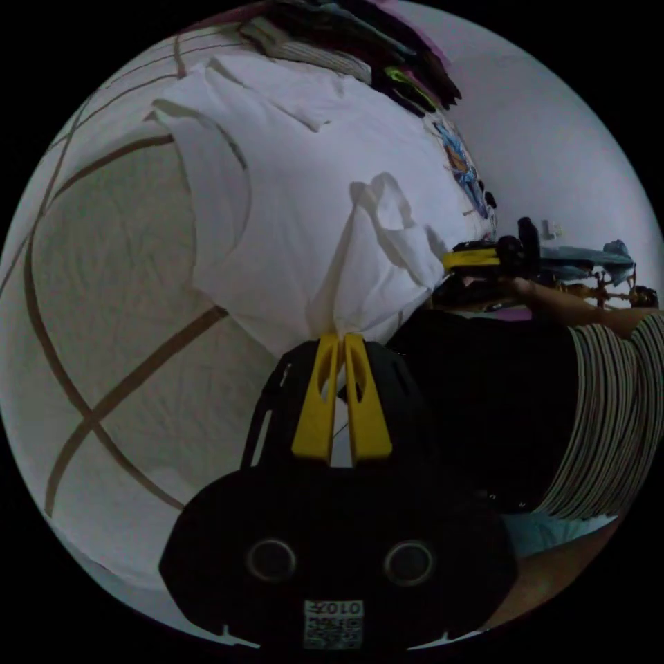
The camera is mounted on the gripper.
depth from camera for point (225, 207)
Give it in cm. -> Its depth is about 12.9 centimeters.
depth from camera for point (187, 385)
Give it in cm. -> Its depth is about 12.8 centimeters.
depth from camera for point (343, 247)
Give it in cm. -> Its depth is about 19.9 centimeters.
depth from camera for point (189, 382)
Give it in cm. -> Its depth is about 12.9 centimeters.
